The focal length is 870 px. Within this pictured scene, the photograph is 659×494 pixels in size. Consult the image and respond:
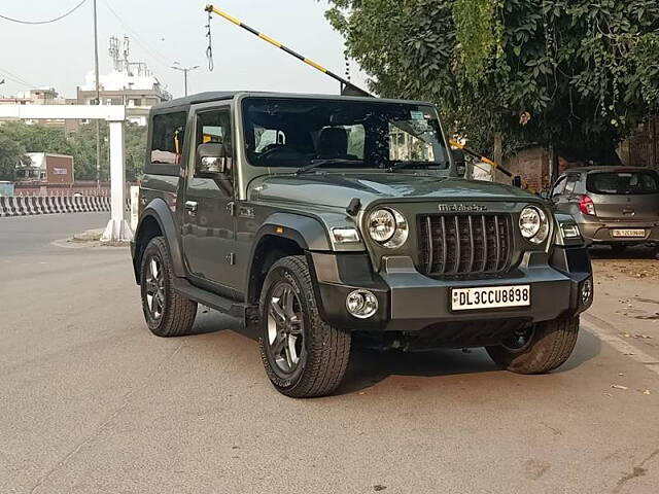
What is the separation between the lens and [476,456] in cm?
431

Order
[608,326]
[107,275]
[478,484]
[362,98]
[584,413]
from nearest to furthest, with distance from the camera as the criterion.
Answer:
[478,484], [584,413], [362,98], [608,326], [107,275]

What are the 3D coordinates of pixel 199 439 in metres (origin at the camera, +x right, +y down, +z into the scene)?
(-0.69, 1.03, 4.61)

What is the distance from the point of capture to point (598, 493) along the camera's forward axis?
12.5 feet

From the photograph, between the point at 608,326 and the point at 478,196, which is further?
the point at 608,326

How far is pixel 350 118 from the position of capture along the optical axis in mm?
6496

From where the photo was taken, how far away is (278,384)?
5484mm

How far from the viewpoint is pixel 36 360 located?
674 cm

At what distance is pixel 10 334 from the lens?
790 centimetres

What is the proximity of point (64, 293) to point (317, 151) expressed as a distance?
580 centimetres

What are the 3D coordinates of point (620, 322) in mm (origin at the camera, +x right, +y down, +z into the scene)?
(2832, 737, 8453)

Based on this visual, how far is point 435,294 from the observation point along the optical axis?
4.86 m

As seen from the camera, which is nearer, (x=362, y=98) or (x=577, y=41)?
(x=362, y=98)

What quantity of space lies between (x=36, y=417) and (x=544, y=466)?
2.90m

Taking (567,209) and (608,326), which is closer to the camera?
(608,326)

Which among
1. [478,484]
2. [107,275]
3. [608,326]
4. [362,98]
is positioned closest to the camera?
[478,484]

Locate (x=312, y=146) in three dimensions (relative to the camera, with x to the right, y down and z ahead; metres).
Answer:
(-0.12, -0.74, 6.38)

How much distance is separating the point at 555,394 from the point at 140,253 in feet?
14.2

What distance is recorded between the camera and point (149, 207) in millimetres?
7812

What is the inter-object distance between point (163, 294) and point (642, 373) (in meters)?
3.94

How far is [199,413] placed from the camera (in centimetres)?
514

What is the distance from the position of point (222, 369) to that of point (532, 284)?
2422 millimetres

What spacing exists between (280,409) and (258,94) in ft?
8.03
